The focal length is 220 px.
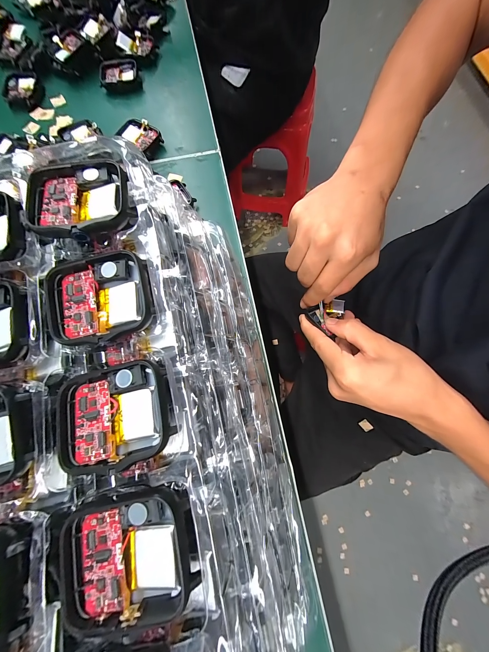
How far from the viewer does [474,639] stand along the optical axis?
0.641 m

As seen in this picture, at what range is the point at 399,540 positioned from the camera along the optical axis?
2.369ft

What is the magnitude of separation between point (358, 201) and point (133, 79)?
0.985ft

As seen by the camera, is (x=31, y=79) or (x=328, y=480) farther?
(x=328, y=480)

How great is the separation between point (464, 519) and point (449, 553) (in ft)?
0.378

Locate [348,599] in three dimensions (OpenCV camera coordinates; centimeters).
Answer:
(31.7, 83.3, 67.8)

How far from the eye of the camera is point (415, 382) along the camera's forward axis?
192 millimetres

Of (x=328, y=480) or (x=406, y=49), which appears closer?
(x=406, y=49)

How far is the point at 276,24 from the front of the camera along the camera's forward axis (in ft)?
1.488

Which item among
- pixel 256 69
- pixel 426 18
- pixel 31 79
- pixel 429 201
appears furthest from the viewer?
pixel 429 201

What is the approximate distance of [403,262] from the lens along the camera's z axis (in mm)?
316

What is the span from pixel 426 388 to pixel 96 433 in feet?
0.783

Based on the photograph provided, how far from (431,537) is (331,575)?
1.139 ft

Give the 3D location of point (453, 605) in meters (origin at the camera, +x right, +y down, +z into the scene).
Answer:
(0.629, 0.841, 0.669)

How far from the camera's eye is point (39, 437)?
8.9cm

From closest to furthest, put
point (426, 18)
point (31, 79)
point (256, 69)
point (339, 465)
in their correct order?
point (426, 18) < point (31, 79) < point (339, 465) < point (256, 69)

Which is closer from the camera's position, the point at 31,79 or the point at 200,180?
the point at 200,180

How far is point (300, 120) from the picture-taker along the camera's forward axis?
2.289 ft

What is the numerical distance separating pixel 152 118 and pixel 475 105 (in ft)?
4.909

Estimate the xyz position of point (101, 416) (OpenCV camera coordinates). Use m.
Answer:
(-0.058, 0.037, 0.090)

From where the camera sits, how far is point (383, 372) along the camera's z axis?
0.194 meters

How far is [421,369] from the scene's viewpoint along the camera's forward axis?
0.196 metres

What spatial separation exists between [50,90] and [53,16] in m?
0.101
